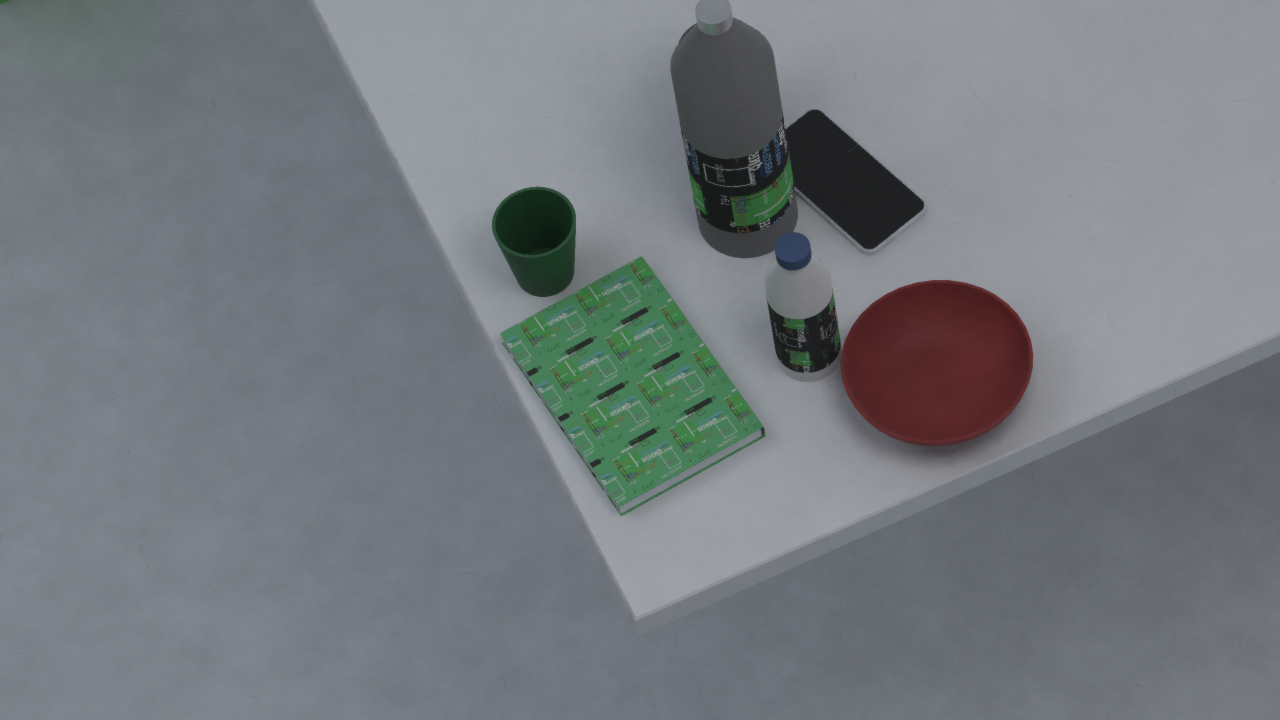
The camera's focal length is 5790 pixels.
Query: How far is the bottle near x=733, y=133 from where the picture was taken?
Result: approx. 4.87m
Query: Estimate the real-world distance between the cup near x=537, y=239 and the bowl near x=937, y=362.
Result: approx. 0.37m
Query: Looking at this photo, what's the depth of the book near x=632, y=385?
Result: approx. 4.96m
Query: Find the depth of the bowl near x=937, y=362.
Result: approx. 4.95m
